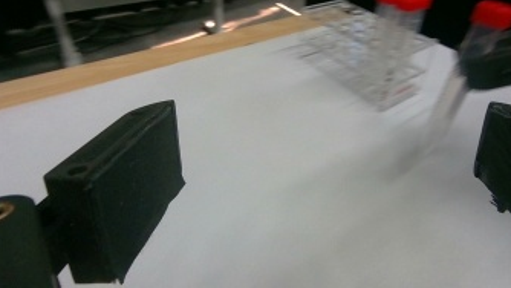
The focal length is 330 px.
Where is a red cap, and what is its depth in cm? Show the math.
Position in the image: (493, 13)
Opposite edges: (490, 27), (498, 2)
Apparent size = sqrt((498 - 490)^2 + (27 - 2)^2) = 26 px
True size ≈ 1.6 cm
Distance = focal length * true size / apparent size = 330 * 1.6 / 26 = 20.3 cm
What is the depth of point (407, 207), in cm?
27.9
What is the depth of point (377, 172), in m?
0.310
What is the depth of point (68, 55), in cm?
149.8
